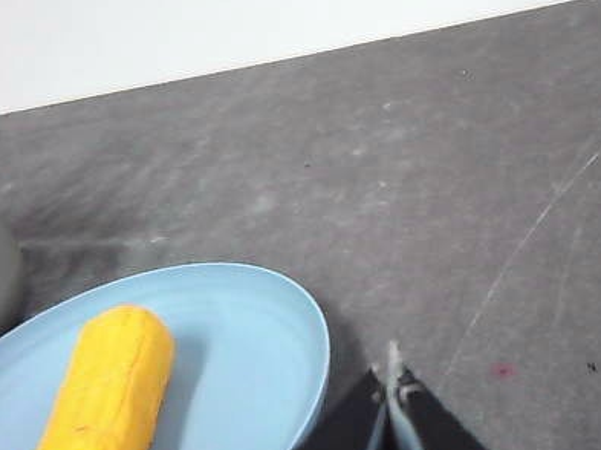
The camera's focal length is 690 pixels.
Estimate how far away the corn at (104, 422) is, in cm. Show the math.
Real size ≈ 4.0 cm
Edges: (54, 407), (152, 437)
Size in pixels = √((152 − 54)² + (437 − 407)²) = 102 px
Depth = focal length × real size ÷ size in pixels = 690 × 4.0 ÷ 102 = 27.1 cm
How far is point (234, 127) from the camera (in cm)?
61.8
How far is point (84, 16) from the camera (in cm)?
75.9
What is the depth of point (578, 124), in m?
0.473
